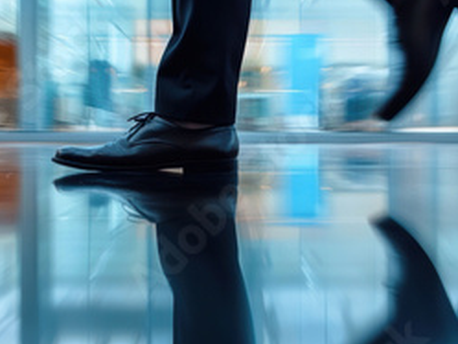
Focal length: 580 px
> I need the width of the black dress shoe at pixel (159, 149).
~8.6 cm
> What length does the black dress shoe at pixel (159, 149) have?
~28.7 cm
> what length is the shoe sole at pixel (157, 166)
~30.3 cm
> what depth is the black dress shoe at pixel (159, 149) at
~89.4 cm
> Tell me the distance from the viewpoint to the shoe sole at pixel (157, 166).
~91.8 cm
